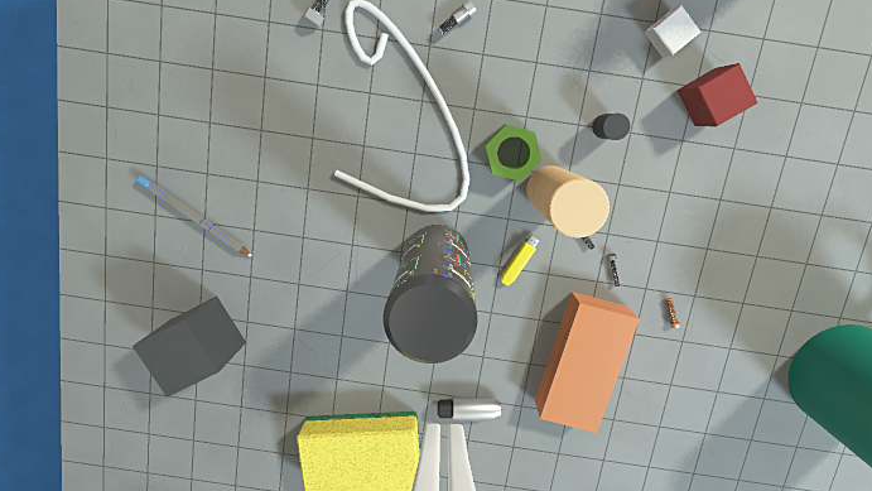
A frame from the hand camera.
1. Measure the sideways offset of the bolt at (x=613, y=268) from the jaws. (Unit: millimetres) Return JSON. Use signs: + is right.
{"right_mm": 139}
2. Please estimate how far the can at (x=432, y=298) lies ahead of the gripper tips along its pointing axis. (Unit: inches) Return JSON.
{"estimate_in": 4.0}
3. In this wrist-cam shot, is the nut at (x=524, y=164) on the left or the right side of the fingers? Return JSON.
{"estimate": "right"}
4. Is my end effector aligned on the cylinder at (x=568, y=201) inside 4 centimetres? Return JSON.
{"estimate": false}
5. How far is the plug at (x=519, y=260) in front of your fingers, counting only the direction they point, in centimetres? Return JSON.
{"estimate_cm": 22.7}
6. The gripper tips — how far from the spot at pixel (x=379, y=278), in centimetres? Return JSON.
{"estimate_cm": 24.5}
